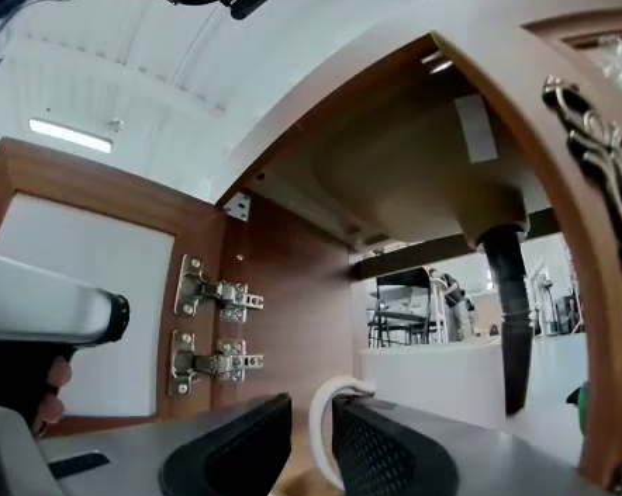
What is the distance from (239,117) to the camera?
1.937m

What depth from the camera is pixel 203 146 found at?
230.3cm

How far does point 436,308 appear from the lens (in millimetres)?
1608

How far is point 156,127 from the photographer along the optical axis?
6.899 ft

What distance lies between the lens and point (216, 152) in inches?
90.08
